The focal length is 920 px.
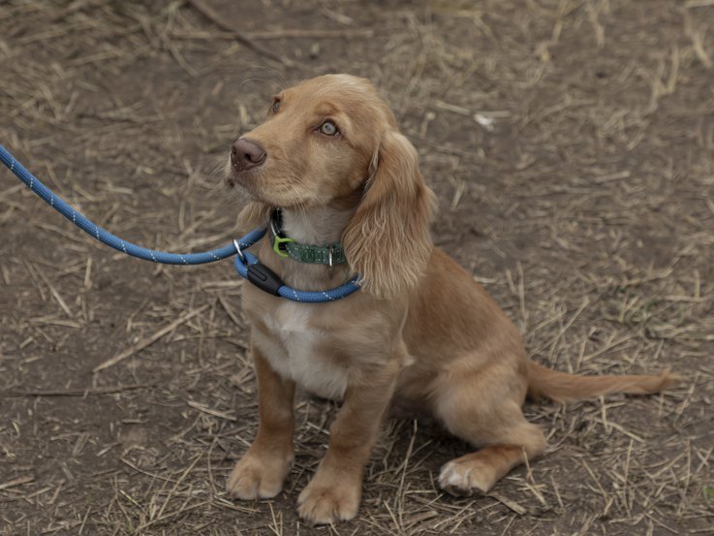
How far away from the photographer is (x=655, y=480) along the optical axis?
376 cm

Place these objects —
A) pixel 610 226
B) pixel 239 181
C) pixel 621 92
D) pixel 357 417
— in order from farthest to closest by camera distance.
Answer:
pixel 621 92, pixel 610 226, pixel 357 417, pixel 239 181

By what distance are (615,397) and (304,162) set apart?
197cm

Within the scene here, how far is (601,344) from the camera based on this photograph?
4.49 metres

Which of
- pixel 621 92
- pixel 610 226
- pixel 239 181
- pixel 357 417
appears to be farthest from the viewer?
pixel 621 92

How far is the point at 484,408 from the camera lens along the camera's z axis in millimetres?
3721

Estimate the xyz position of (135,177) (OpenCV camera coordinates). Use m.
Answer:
(-1.28, -0.52, 5.33)

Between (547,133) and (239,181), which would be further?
(547,133)

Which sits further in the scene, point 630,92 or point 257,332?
point 630,92

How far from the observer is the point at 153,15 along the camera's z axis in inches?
257

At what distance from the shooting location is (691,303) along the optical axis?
4682mm

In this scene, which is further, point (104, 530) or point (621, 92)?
point (621, 92)

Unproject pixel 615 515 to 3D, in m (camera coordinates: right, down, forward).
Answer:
(1.01, 0.97, 3.61)

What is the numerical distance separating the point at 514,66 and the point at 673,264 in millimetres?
2129

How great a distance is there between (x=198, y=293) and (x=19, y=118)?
6.29ft

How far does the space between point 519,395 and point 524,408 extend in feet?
1.00

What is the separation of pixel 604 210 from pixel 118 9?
3.65 m

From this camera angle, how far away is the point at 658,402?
4126 millimetres

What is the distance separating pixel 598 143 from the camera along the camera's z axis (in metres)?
5.82

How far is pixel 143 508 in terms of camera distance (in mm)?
3505

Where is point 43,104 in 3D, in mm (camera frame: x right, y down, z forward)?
(-1955, -1020, 5766)

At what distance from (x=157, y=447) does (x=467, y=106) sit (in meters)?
3.29

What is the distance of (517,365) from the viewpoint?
12.5 feet
